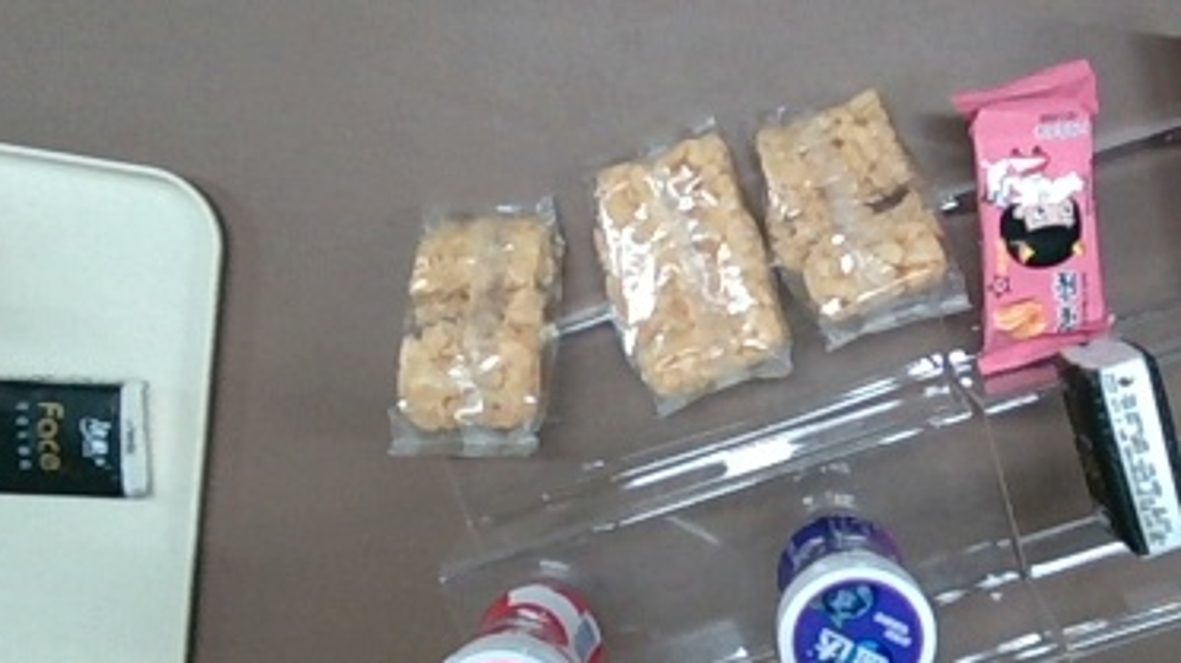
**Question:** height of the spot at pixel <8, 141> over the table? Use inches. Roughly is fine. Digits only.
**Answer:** 0

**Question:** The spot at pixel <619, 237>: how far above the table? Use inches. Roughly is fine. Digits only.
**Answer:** 1

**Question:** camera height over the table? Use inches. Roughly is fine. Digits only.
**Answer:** 23

